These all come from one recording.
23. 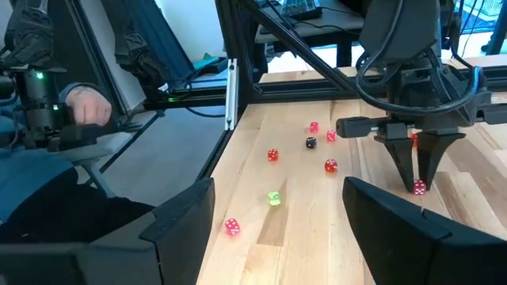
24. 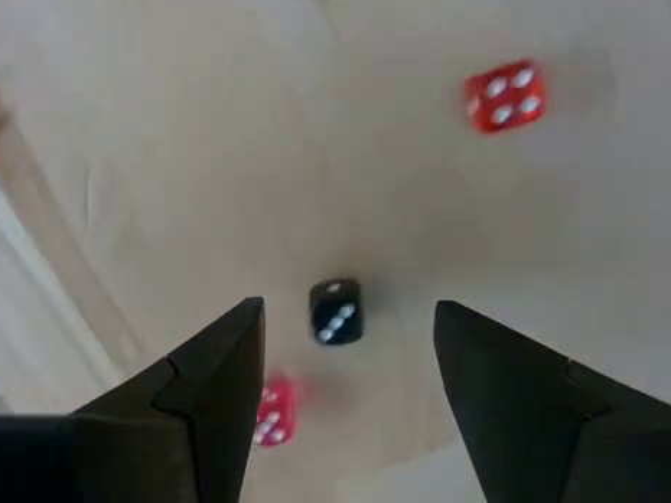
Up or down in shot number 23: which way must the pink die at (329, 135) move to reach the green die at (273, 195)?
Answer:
down
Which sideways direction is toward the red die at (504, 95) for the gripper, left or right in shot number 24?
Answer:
right
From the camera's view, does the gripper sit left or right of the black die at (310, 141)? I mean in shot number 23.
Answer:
left
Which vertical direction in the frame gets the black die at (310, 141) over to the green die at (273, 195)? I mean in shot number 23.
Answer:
down
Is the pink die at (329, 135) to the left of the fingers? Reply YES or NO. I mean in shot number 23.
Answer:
NO
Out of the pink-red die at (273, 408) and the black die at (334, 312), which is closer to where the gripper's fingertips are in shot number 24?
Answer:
black die
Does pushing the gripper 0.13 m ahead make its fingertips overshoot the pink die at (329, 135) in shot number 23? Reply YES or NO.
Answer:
NO
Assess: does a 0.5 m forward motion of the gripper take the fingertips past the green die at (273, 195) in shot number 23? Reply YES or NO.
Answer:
YES
